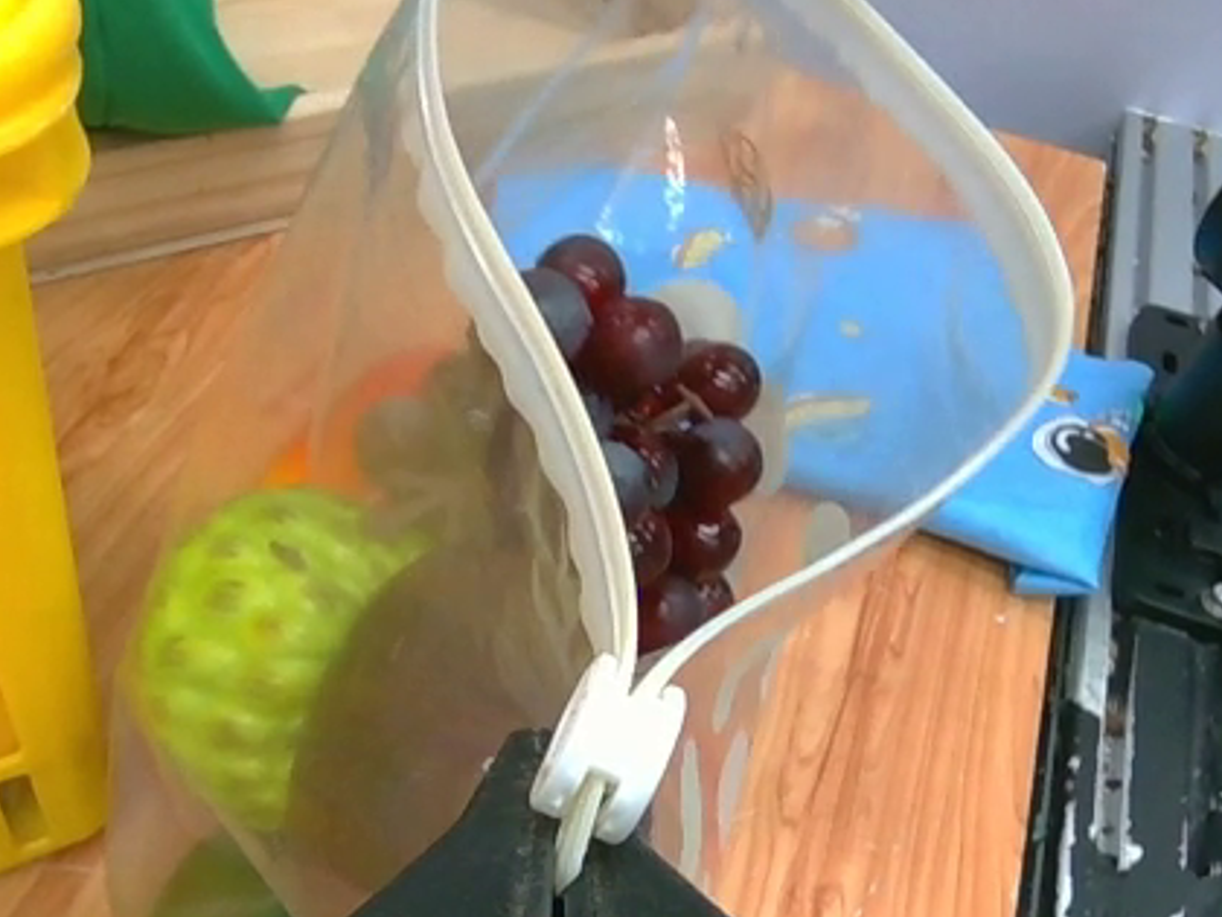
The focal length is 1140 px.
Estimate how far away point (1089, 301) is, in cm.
55.4
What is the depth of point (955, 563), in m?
0.436
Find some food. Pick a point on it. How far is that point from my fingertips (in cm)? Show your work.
Where the fingertips would meet: at (556, 769), depth ~ 14.9 cm
Food: at (257, 601), depth ~ 21.8 cm
Ahead = object depth - fingertip depth = 21.8 - 14.9 = 6.9 cm
Right of the fingertips ~ -5.8 cm
Down from the fingertips ~ -2.4 cm
Straight-line distance = sqrt(ahead**2 + right**2 + down**2) = sqrt(6.9**2 + (-5.8)**2 + (-2.4)**2) = 9.3 cm
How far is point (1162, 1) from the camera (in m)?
0.636
